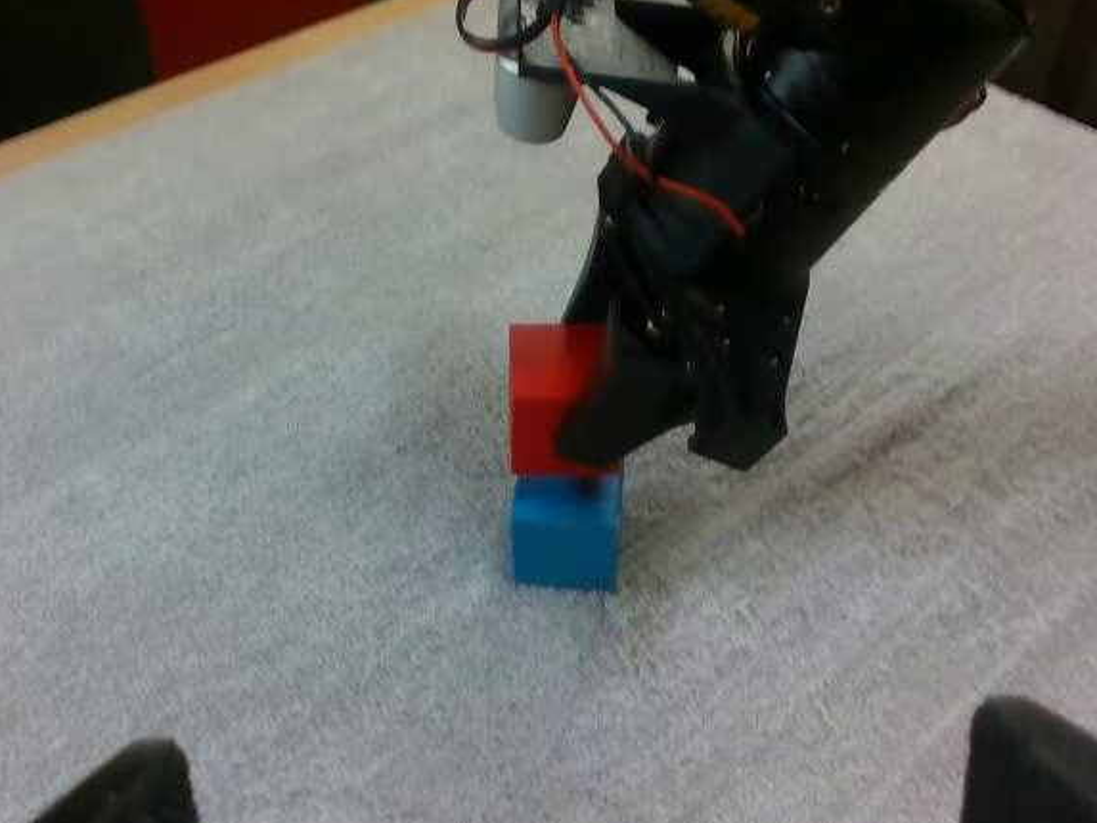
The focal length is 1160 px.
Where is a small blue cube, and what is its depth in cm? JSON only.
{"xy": [567, 517], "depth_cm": 38.8}
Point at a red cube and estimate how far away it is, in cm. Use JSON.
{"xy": [554, 356], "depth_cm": 37.1}
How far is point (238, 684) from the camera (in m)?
0.394
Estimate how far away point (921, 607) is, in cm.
39.7
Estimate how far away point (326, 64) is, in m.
0.668
